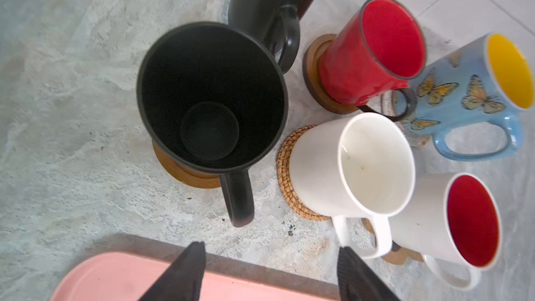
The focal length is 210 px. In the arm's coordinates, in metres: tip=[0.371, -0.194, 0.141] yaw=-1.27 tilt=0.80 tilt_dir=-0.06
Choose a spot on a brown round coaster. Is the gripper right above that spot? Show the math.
Brown round coaster: pixel (178, 174)
Where the gripper would land: (224, 220)
Offset right in the picture ≈ -0.047 m
Offset up in the picture ≈ 0.042 m
Picture right, in the arm's axes = (cos(yaw), sin(yaw)) = (cos(-1.27), sin(-1.27)) = (0.296, -0.955)
Picture up, in the arm's axes = (-sin(yaw), cos(yaw)) = (0.955, 0.296)
Move = offset right × picture right + offset up × picture up = -0.047 × (0.296, -0.955) + 0.042 × (0.955, 0.296) = (0.026, 0.057) m
Goal = tip + move = (0.371, -0.194) + (0.026, 0.057) = (0.397, -0.137) m
Distance to move = √(0.026² + 0.057²) = 0.063 m
Lined up (within 0.02 m)? 0.063 ≥ 0.02, so no
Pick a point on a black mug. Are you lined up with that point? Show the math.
Black mug: pixel (208, 100)
Where the gripper would land: (224, 220)
Offset right in the picture ≈ -0.026 m
Offset up in the picture ≈ 0.110 m
Picture right, in the arm's axes = (cos(yaw), sin(yaw)) = (cos(-1.27), sin(-1.27)) = (0.296, -0.955)
Picture up, in the arm's axes = (-sin(yaw), cos(yaw)) = (0.955, 0.296)
Move = offset right × picture right + offset up × picture up = -0.026 × (0.296, -0.955) + 0.110 × (0.955, 0.296) = (0.097, 0.057) m
Goal = tip + move = (0.371, -0.194) + (0.097, 0.057) = (0.468, -0.137) m
Distance to move = √(0.097² + 0.057²) = 0.113 m
Lined up (within 0.02 m)? 0.113 ≥ 0.02, so no
